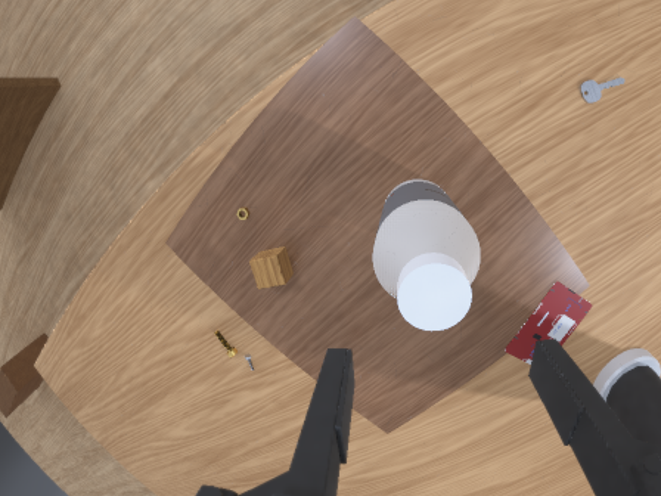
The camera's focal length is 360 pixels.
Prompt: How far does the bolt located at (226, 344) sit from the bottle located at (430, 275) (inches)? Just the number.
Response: 10.9

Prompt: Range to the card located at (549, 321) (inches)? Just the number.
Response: 11.2

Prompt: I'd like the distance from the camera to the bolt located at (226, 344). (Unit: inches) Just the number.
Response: 13.8

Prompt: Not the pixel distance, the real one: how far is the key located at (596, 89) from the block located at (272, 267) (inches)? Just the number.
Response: 12.2

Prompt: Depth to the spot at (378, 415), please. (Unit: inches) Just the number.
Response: 13.9

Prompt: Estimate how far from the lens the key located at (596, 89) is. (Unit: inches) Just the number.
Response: 8.4

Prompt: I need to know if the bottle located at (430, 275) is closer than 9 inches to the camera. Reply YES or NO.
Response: YES.

